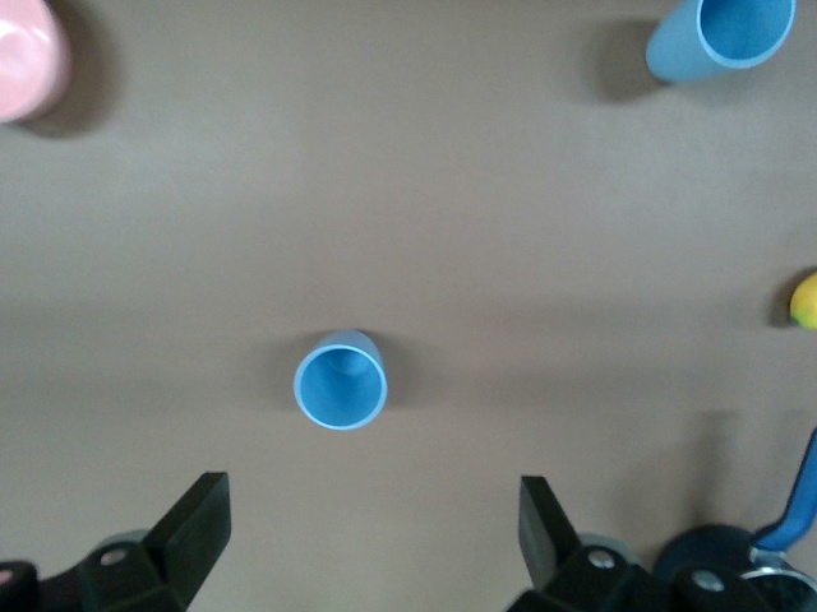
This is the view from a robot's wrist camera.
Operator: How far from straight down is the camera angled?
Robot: 12°
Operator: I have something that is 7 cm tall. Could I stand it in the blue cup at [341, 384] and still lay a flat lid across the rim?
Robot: Yes
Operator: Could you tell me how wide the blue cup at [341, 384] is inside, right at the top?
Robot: 7 cm
